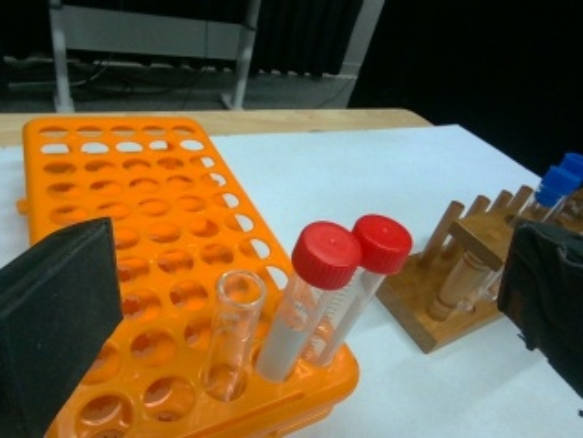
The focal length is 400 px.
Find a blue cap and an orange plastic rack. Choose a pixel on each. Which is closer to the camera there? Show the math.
Blue cap: at (560, 183), depth ~ 21.6 cm
Orange plastic rack: at (133, 168), depth ~ 25.9 cm
Comparison: 21.6 < 25.9
Closer: blue cap
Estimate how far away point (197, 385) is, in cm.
15.4
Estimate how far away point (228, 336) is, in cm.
13.2
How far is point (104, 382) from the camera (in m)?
0.15
